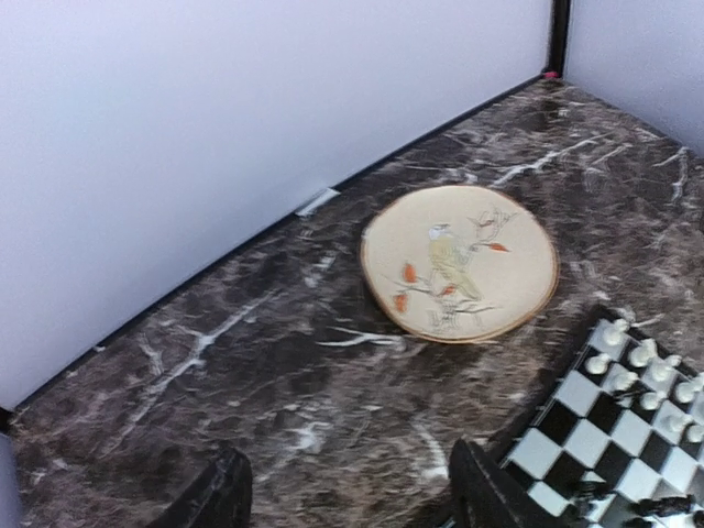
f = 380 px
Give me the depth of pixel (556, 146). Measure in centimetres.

47.3 centimeters.

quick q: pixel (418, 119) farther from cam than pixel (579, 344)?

Yep.

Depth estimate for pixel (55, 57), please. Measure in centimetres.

23.2 centimeters.

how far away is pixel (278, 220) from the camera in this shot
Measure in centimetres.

50.1 centimeters.

